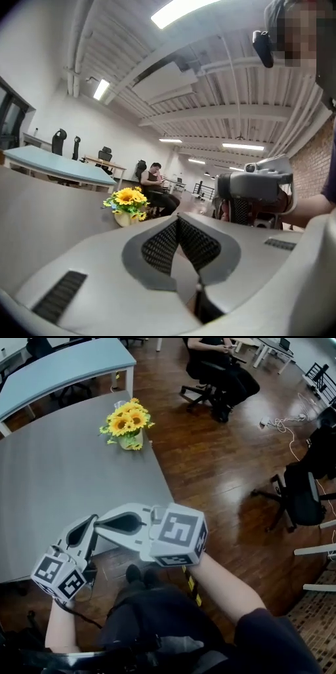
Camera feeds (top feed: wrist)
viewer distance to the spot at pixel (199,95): 187 centimeters
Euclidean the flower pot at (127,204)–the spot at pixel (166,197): 133 centimeters
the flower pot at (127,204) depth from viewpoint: 39 centimeters
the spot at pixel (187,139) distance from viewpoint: 430 centimeters
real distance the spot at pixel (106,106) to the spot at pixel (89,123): 87 centimeters
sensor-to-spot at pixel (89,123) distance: 283 centimeters
